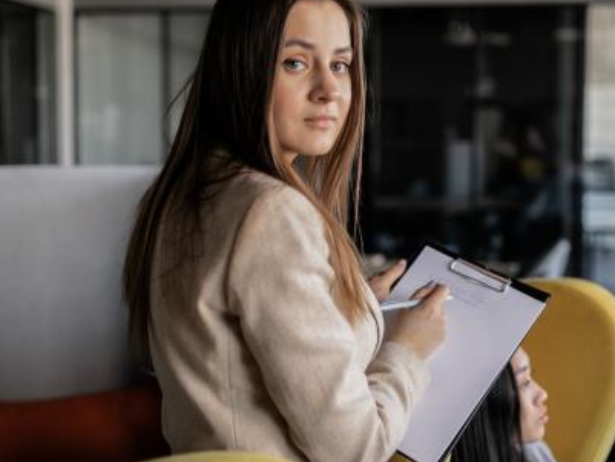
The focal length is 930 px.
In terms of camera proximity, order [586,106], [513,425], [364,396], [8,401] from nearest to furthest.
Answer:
[364,396], [513,425], [8,401], [586,106]

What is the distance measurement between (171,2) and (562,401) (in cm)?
704

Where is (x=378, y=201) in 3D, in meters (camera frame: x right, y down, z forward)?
(0.63, -0.26, 8.28)

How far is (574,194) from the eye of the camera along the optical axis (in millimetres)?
7840

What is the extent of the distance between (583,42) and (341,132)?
22.3 feet

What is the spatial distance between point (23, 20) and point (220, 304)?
299 inches

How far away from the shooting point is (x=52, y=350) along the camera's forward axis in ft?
9.64

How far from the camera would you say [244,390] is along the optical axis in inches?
46.7

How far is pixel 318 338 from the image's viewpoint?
1117 mm

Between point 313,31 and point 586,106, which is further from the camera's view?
point 586,106

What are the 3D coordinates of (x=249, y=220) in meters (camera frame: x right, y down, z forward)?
(-0.07, -0.01, 1.13)

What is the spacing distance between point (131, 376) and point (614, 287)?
576 centimetres

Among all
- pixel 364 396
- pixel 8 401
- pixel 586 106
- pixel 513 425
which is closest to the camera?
pixel 364 396

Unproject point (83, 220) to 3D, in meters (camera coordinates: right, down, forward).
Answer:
(-0.68, -0.03, 2.90)

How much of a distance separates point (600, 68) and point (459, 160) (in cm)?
143

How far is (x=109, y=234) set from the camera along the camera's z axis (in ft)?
9.54

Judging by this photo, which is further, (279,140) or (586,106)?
(586,106)

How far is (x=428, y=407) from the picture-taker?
141cm

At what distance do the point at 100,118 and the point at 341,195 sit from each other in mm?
7640

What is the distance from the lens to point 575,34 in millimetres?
7670

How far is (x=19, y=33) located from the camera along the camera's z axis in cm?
803

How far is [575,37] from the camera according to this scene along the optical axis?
767cm

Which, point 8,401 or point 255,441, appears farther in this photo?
point 8,401
